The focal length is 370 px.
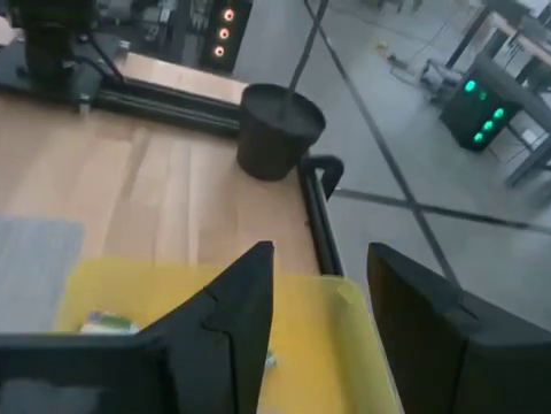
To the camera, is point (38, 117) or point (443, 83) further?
point (443, 83)

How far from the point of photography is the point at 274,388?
0.33 meters

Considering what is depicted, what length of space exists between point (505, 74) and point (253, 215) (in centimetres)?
356.6

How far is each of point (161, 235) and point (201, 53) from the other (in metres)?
2.41

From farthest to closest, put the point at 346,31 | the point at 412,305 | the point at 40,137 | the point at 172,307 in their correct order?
the point at 346,31
the point at 40,137
the point at 172,307
the point at 412,305

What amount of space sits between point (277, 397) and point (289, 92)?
35.6cm

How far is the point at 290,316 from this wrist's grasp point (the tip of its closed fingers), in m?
0.29

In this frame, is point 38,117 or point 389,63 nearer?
point 38,117

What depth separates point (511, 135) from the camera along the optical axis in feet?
10.96

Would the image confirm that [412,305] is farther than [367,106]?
No

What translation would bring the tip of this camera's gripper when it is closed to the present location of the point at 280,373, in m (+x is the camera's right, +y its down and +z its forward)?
(-0.008, 0.134, 0.231)

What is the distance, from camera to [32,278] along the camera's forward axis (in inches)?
12.87

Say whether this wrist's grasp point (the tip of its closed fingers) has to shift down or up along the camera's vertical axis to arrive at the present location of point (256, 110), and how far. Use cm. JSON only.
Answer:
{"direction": "up", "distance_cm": 14.3}

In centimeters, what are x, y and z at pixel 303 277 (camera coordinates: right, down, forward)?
(2.7, 6.7, 35.4)

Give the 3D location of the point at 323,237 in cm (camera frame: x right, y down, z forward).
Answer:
(6.1, 3.9, 47.1)

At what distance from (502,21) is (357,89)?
56.00 inches

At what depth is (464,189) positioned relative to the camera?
2.58m

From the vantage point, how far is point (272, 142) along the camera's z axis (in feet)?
1.58

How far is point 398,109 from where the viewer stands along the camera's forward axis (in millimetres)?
3263

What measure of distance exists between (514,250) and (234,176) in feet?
7.47

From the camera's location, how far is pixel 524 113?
327.7 cm

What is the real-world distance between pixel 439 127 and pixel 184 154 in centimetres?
327.1

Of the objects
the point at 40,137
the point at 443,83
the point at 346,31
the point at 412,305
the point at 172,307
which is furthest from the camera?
the point at 346,31

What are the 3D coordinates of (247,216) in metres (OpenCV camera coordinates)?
(-0.036, 0.012, 0.473)

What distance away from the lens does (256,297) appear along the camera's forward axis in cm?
8.2

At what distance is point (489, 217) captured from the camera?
2.39 metres

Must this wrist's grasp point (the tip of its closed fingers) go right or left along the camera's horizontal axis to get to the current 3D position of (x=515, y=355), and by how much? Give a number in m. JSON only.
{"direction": "right", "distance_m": 0.019}
